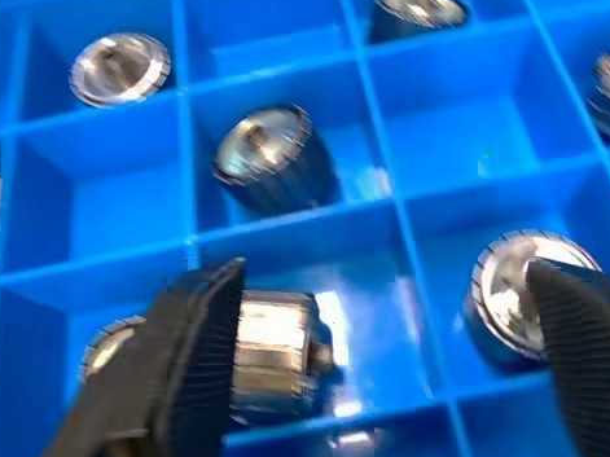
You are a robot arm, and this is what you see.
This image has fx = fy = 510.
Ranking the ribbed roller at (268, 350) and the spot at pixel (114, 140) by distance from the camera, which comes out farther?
The spot at pixel (114, 140), I'd say.
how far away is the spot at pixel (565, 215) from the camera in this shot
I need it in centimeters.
Around 15.2 cm.
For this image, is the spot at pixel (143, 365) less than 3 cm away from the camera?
No
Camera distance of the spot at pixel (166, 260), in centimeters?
Its depth is about 14.3 cm.
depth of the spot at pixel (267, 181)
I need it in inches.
5.9 in.
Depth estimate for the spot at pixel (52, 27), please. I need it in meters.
It's 0.186 m away.
